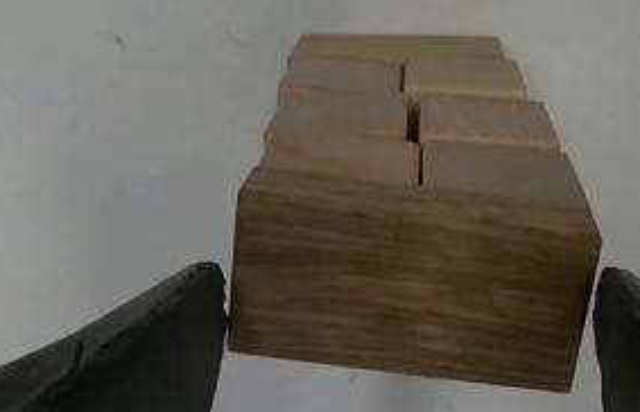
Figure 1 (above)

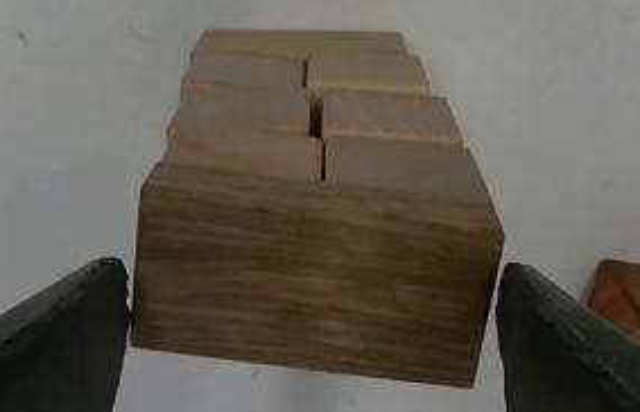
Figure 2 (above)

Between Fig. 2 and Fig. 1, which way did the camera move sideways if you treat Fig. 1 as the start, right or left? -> right
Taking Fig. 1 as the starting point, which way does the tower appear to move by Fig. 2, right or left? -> left
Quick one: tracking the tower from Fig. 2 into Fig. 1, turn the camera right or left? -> right
